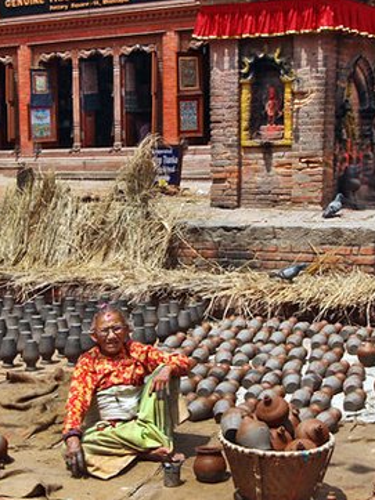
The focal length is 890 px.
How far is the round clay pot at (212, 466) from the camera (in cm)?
502.3
